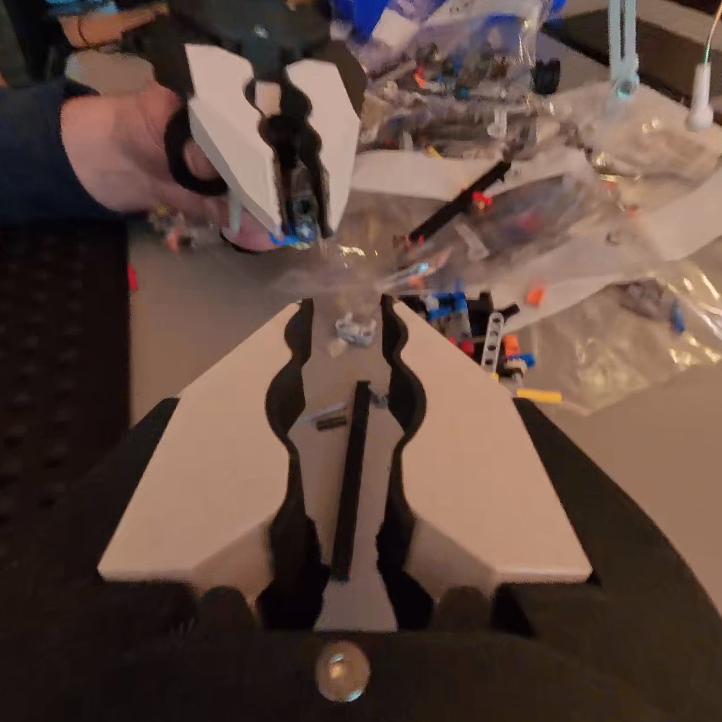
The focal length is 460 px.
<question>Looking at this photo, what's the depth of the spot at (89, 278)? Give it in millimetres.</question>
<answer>313 mm.</answer>
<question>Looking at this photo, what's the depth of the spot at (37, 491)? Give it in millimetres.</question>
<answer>216 mm.</answer>
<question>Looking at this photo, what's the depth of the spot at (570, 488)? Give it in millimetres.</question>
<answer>76 mm.</answer>
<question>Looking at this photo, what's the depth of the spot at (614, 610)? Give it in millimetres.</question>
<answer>61 mm.</answer>
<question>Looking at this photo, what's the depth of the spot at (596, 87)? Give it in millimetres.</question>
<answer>446 mm.</answer>
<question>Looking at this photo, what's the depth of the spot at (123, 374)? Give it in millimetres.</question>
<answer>272 mm.</answer>
